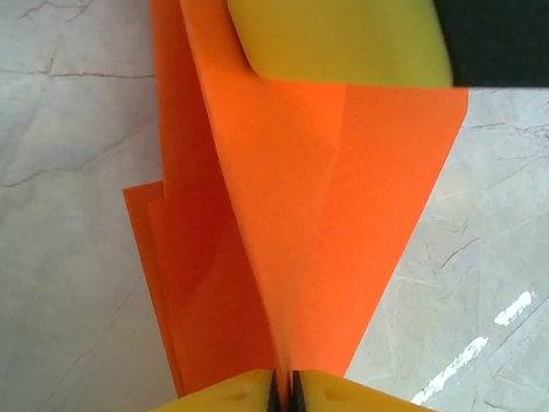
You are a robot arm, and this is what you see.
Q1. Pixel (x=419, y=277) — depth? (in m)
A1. Around 0.129 metres.

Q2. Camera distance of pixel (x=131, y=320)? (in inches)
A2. Approximately 3.6 inches.

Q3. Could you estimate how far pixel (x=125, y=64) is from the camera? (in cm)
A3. Close to 9.0 centimetres.

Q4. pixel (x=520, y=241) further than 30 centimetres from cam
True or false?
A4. False

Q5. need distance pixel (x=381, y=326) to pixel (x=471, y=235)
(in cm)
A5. Best guess: 4.3 centimetres.

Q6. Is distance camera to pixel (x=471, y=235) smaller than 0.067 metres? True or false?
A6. False

